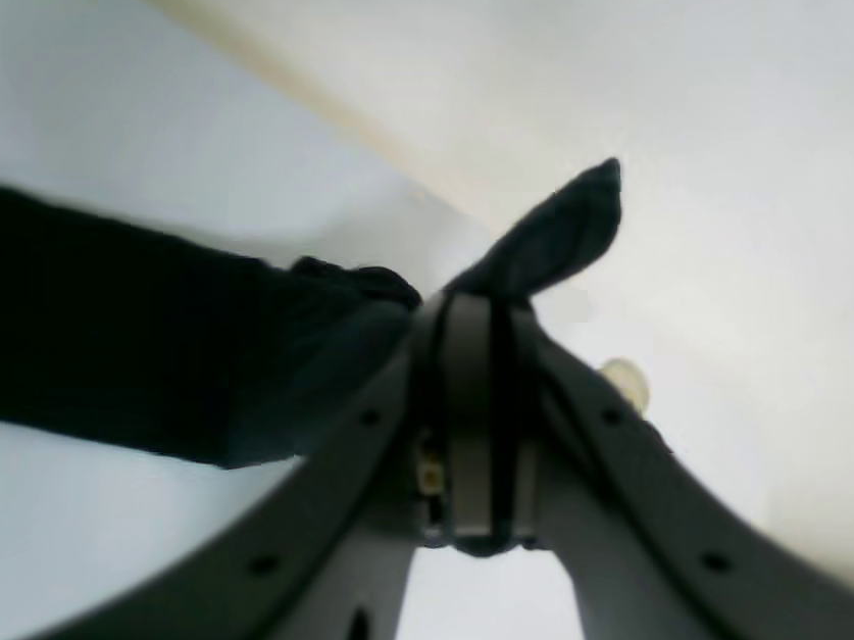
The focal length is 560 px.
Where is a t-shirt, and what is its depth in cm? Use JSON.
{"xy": [92, 312], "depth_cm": 39.9}
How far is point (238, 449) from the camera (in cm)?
42.5
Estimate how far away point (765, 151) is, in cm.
48.4
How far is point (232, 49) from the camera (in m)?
0.513
